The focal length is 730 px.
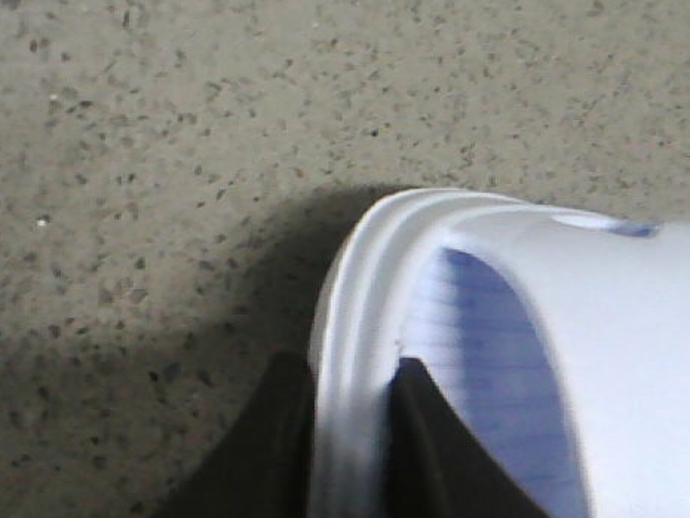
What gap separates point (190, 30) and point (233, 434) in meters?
0.097

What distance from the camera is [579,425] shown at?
12.9cm

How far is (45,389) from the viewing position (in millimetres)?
127

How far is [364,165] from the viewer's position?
0.572ft

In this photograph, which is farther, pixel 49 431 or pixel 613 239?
pixel 613 239

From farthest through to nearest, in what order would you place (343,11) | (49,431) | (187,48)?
(343,11) → (187,48) → (49,431)

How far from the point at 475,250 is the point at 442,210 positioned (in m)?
0.012

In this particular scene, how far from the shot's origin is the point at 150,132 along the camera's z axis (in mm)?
145

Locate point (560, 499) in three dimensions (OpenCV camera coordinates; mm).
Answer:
(38, 42, 132)

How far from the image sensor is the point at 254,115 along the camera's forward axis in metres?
0.159

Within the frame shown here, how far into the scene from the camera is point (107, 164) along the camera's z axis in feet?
0.457

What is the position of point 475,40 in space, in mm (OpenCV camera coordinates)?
(37, -62, 204)

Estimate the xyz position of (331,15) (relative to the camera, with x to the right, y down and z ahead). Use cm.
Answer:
(-0.3, -6.0, 17.6)

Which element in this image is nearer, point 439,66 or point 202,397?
point 202,397

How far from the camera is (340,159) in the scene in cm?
17.1

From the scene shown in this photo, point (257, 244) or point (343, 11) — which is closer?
point (257, 244)

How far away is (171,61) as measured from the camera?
0.150 meters

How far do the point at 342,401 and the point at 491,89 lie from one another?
126 mm

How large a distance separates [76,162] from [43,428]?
0.047 meters

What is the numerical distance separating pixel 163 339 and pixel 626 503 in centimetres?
8.7

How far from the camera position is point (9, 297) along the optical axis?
0.414ft

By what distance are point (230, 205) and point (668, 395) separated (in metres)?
0.092

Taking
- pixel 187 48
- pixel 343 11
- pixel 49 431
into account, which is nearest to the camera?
pixel 49 431
